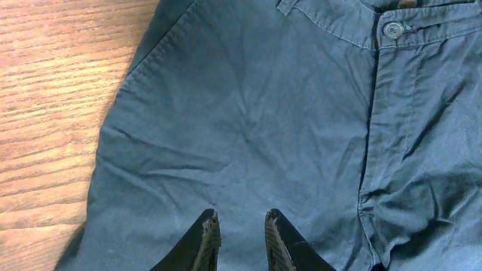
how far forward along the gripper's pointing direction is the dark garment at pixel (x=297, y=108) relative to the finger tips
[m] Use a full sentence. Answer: Moving straight along its axis, the tool tip reaches the level of the dark garment after 0.159 meters.
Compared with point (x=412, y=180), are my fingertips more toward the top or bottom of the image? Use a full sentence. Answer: The fingertips are closer to the bottom edge than point (x=412, y=180).
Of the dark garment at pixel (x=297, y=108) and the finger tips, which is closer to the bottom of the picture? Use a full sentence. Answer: The finger tips are nearer the bottom of the picture than the dark garment at pixel (x=297, y=108).
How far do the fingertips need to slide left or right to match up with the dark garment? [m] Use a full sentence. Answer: Lining my fingers up with the dark garment takes a sideways move of 0.054 meters to the right.
